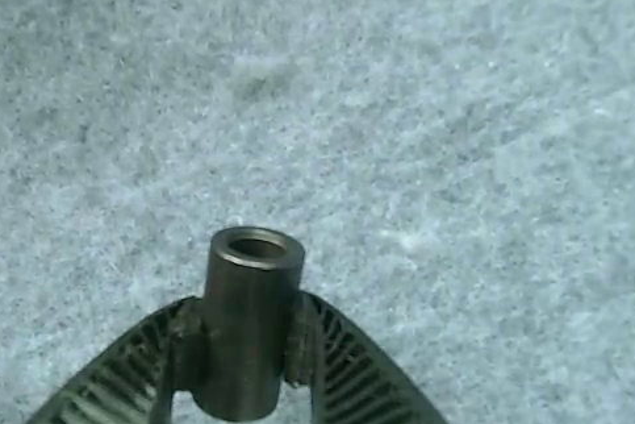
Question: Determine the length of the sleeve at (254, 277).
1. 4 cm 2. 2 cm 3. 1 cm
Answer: 1.

